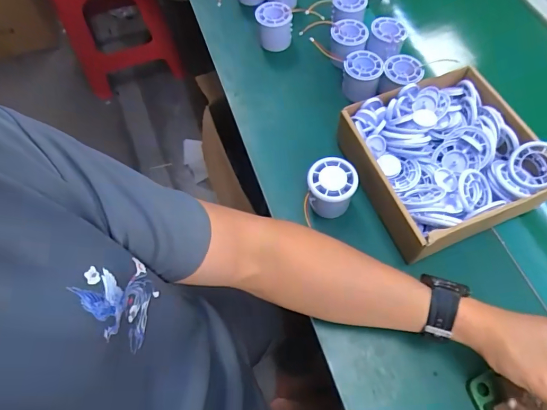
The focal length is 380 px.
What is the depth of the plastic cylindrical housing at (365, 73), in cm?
56.1
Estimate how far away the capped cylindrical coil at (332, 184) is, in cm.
46.4
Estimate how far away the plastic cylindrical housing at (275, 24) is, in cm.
61.5
